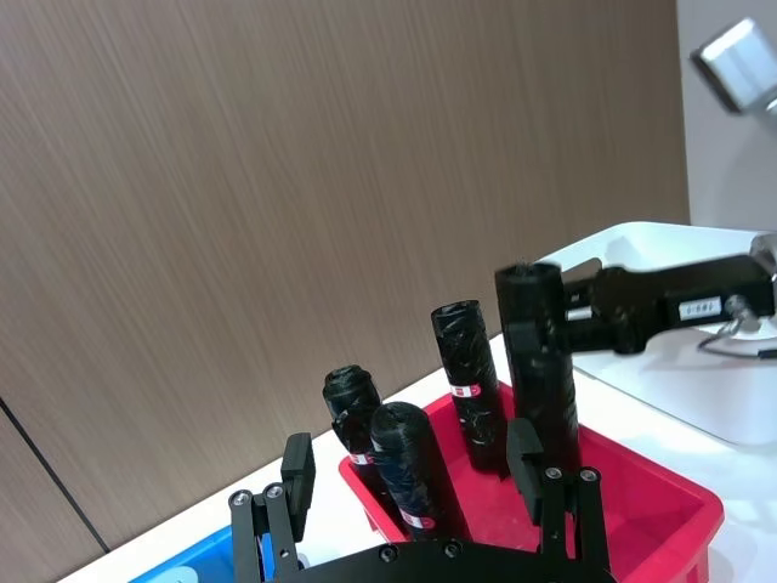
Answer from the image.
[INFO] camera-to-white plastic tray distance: 37.7 cm
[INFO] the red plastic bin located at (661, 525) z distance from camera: 33.2 cm
